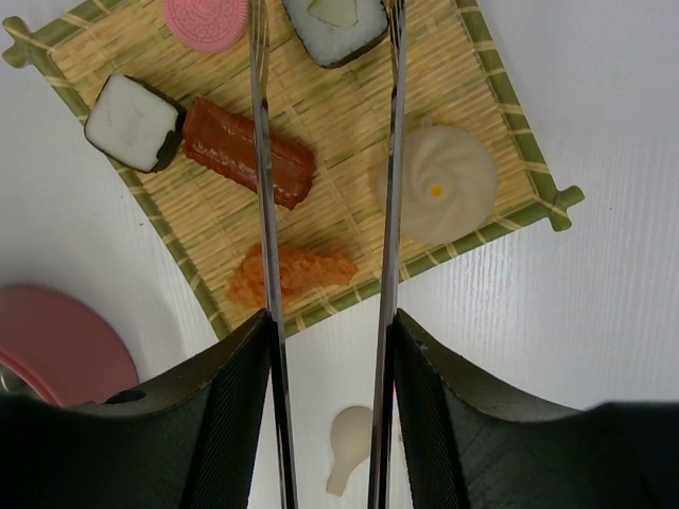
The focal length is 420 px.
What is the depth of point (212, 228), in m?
0.247
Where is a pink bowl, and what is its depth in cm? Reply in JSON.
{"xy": [57, 344], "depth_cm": 24.2}
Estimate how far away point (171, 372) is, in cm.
8.8
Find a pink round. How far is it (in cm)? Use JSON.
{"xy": [208, 25], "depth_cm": 21.0}
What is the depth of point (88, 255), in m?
0.268
